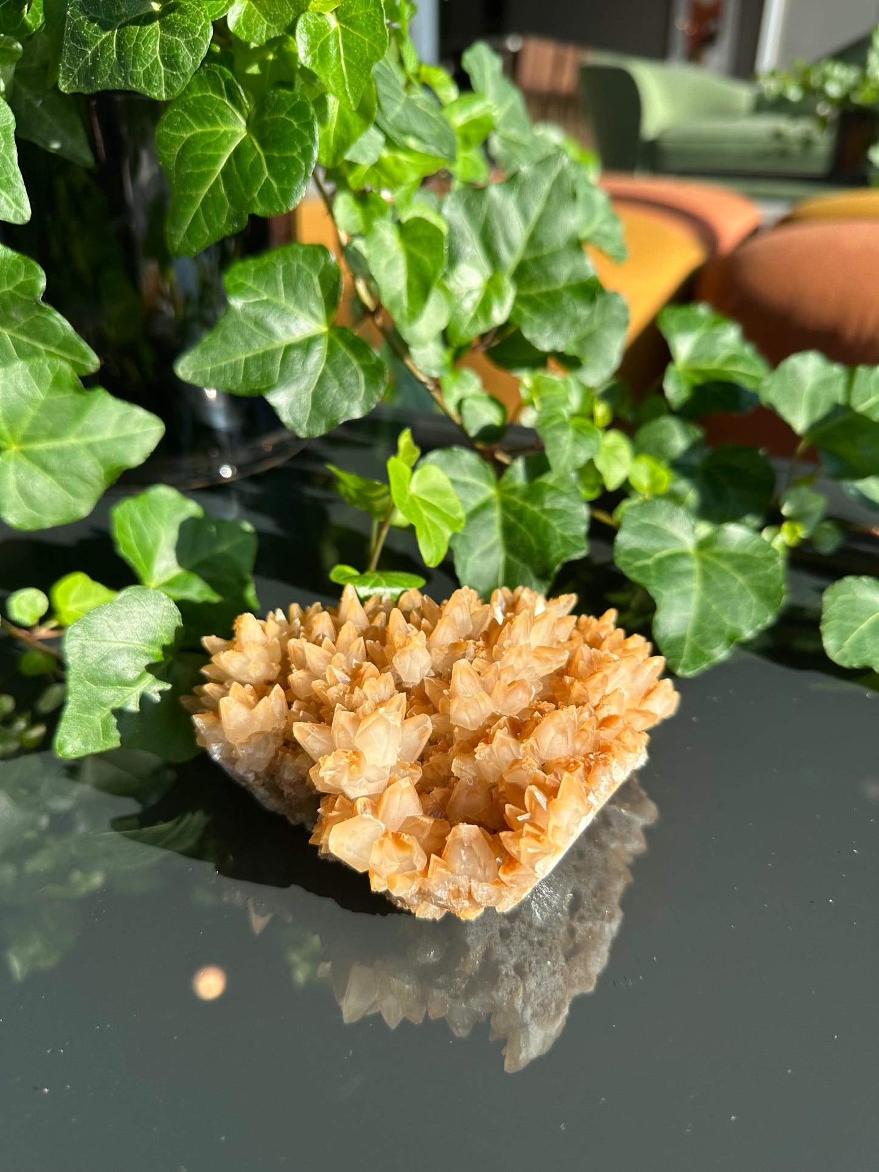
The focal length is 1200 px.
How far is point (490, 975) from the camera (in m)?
0.310
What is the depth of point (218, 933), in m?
0.317
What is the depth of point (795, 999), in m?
0.308
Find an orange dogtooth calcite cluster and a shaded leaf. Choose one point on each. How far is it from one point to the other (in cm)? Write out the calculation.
Orange dogtooth calcite cluster: pixel (436, 734), depth: about 32.8 cm
Shaded leaf: pixel (531, 269), depth: about 40.1 cm
Gap in the image plane: about 15.0 cm
Depth gap = 40.1 - 32.8 = 7.3 cm
Total distance = sqrt(gap in the image plane^2 + depth gap^2) = sqrt(15.0^2 + 7.3^2) = 16.7 cm
